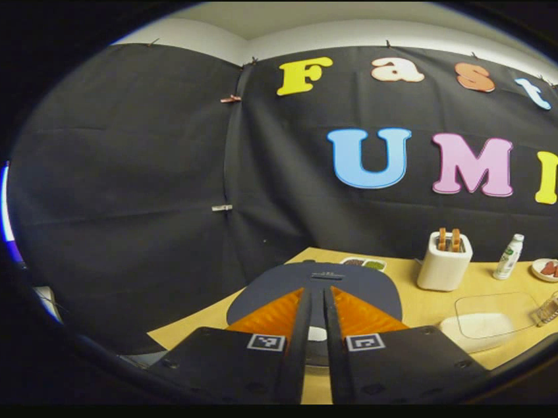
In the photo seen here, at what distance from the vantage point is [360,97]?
704mm

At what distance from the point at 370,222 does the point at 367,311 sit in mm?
786

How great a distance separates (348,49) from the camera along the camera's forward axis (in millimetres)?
664

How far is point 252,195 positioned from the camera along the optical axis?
41.71 inches

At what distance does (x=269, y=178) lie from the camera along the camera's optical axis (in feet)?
3.234

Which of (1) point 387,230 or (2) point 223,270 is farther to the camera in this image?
(2) point 223,270

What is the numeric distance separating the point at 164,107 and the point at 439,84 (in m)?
1.164

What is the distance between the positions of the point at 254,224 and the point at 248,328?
1013 mm

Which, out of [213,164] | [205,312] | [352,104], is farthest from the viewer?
[213,164]

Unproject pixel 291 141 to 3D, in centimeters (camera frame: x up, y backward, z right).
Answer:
(34.6, -90.0, 4.8)

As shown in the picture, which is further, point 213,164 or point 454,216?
point 213,164

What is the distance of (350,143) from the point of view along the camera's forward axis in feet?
2.504

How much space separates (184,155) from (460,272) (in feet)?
3.768

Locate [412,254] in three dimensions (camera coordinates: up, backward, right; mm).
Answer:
(-230, -754, 563)

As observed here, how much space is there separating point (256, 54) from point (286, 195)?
97.5 centimetres

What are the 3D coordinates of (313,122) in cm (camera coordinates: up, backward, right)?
(42.5, -83.3, 13.6)

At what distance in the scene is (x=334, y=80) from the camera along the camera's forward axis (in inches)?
29.15

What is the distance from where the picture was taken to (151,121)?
706 millimetres

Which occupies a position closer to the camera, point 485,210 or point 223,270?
point 485,210

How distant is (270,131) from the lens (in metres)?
0.929

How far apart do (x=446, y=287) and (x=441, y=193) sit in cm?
42.3

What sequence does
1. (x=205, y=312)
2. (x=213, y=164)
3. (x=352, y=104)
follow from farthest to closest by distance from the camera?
1. (x=213, y=164)
2. (x=352, y=104)
3. (x=205, y=312)

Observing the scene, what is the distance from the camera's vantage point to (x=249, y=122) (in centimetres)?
98.4
